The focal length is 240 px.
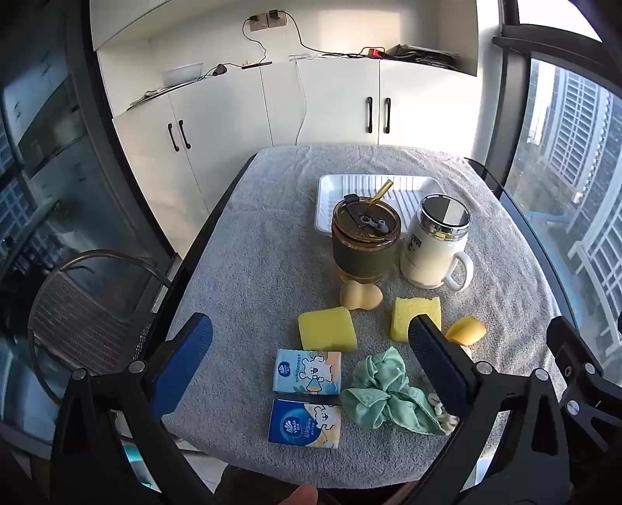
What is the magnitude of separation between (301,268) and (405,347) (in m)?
0.198

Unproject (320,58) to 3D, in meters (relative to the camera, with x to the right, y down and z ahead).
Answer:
(0.039, -0.590, 0.569)

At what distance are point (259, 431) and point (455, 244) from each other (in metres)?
0.325

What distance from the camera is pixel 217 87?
651 mm

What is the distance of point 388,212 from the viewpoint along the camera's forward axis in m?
0.297

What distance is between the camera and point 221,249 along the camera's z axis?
1.397ft

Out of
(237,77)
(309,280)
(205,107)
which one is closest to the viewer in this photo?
(309,280)

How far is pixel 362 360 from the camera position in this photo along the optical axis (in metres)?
0.237

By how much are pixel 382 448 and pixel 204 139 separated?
102.2cm

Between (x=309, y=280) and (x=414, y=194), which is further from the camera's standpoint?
(x=414, y=194)

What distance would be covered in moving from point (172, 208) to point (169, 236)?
0.254m

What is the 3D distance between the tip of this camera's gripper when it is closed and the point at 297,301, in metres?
0.210

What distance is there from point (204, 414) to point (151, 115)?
1037 mm

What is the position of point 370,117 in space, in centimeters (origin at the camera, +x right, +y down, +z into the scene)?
(20.6, -43.8, 69.3)

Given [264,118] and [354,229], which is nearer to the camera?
[354,229]

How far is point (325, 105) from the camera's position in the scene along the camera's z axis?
688 mm

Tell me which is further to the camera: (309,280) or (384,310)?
(309,280)

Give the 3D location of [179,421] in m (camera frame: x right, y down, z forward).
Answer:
(-0.166, 0.222, 0.214)

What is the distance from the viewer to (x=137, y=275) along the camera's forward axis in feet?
3.779

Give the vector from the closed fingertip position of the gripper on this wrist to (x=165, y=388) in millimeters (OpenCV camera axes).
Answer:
(-50, 14, -68)

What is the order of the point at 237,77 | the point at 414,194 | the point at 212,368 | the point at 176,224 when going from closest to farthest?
the point at 212,368, the point at 414,194, the point at 237,77, the point at 176,224

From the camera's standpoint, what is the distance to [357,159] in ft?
2.070

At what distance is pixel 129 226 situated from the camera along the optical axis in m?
1.046

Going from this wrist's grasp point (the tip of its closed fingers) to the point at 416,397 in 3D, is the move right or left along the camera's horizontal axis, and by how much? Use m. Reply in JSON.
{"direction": "right", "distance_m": 0.113}

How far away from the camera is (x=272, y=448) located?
197 millimetres

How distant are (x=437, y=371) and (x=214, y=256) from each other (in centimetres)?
40.5

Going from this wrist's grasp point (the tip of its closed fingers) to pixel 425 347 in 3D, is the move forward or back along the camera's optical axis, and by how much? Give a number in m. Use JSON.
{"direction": "back", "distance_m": 0.041}
